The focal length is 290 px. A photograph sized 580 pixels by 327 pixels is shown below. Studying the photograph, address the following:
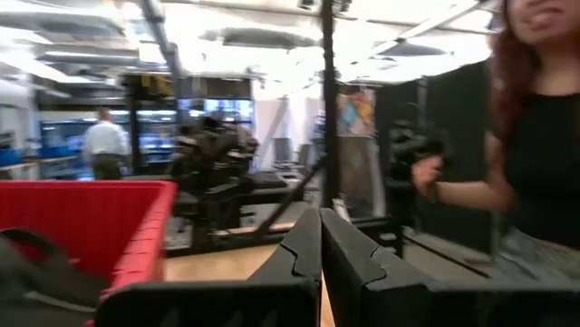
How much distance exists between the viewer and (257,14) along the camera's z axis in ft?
11.235

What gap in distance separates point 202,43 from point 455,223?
11.191 ft

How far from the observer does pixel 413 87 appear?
2.594 meters

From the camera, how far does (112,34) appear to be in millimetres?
3152

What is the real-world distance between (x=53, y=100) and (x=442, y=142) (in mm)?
5272

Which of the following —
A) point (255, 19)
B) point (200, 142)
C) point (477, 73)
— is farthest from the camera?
point (255, 19)

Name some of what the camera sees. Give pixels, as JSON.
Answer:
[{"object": "white shirt", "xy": [104, 146]}]

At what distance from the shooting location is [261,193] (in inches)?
54.46

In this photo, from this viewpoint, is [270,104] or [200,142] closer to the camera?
[200,142]

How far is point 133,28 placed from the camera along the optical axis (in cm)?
326.7

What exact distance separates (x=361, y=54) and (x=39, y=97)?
464.6cm

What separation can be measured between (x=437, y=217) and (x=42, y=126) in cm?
517.2

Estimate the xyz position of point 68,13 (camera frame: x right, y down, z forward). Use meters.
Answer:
(-2.245, -1.530, 2.907)

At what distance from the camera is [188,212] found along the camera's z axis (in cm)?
74.4

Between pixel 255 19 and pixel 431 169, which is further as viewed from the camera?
pixel 255 19

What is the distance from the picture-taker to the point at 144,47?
381.4 centimetres

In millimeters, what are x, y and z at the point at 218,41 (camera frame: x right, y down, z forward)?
(-901, -1526, 3577)

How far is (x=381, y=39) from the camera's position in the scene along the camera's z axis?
399.4 cm
